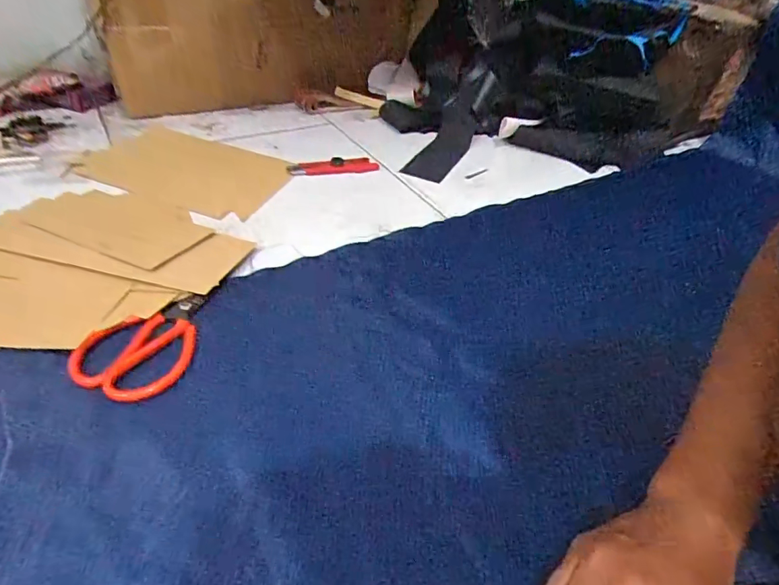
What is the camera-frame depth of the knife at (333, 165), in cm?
78.7
